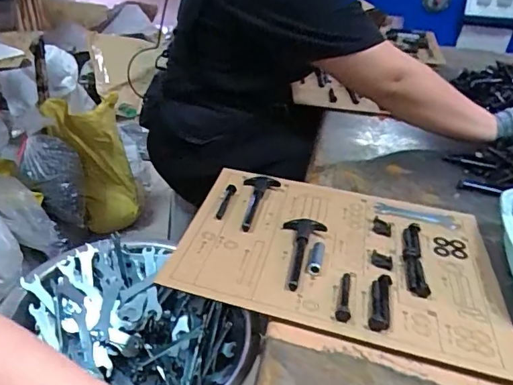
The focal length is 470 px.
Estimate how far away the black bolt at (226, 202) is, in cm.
69.6
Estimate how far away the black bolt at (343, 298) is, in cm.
52.4
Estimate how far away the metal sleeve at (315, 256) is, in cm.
58.5
